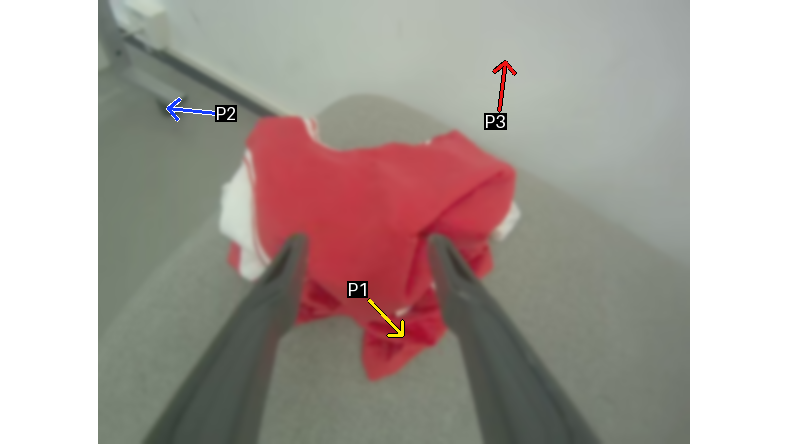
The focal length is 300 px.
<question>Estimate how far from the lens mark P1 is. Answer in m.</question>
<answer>0.225 m</answer>
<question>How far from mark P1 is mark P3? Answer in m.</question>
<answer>0.454 m</answer>
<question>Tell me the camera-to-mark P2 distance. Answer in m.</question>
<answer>0.663 m</answer>
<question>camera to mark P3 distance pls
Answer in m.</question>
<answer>0.486 m</answer>
